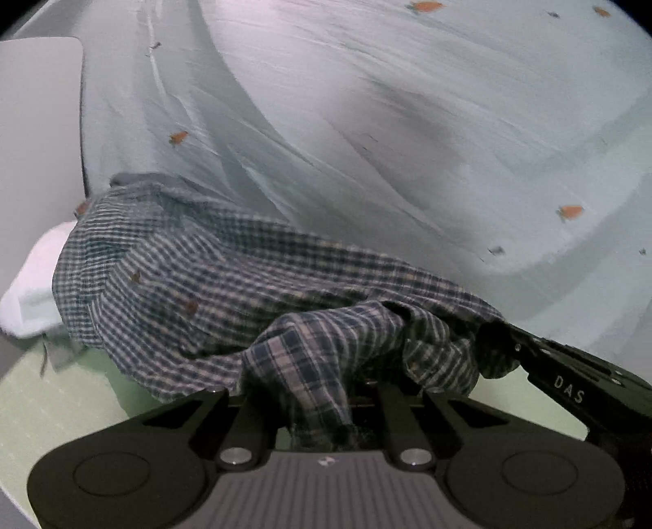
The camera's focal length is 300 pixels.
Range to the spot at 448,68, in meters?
about 0.387 m
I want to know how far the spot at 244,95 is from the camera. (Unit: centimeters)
about 44.4 cm
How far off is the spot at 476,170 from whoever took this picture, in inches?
about 18.6 in
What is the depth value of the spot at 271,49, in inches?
about 15.7 in
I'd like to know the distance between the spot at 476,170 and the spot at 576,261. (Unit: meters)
about 0.334 m
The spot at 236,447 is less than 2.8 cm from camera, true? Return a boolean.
false
